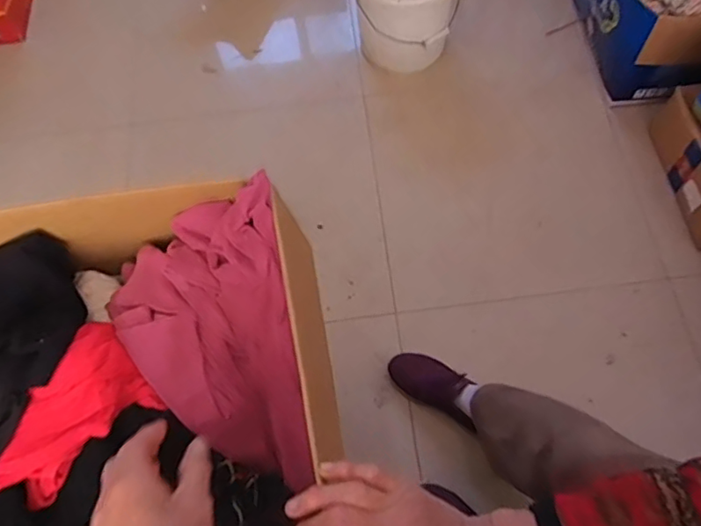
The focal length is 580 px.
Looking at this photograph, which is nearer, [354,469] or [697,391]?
[354,469]

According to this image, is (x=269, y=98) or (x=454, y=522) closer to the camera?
(x=454, y=522)

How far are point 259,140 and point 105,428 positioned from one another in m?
0.930

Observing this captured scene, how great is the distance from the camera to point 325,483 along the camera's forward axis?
1.374 feet

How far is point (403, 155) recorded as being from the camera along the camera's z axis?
4.323 feet

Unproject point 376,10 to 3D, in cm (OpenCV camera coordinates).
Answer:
(5.7, -55.1, 126.2)

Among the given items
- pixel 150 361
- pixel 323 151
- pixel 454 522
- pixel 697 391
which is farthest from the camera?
pixel 323 151

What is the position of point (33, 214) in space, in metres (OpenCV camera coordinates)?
(-0.286, -0.044, 0.535)

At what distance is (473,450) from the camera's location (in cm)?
108.6

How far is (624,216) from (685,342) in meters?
0.293

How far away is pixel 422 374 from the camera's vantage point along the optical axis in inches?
41.98

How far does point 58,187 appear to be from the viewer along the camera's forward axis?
1467mm

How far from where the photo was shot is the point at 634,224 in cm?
122.7

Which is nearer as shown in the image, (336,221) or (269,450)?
(269,450)

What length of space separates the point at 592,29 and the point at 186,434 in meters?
1.287

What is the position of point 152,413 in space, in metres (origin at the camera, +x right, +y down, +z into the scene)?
(-0.171, 0.131, 0.508)

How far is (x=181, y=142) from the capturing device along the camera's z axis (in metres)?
1.392

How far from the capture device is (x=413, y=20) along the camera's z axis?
1.264 meters

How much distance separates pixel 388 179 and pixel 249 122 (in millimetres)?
347

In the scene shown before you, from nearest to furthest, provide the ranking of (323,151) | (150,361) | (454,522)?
(454,522)
(150,361)
(323,151)

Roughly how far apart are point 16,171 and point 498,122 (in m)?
1.185

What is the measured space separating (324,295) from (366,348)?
15.0 cm

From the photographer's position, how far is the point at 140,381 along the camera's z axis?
0.516 metres
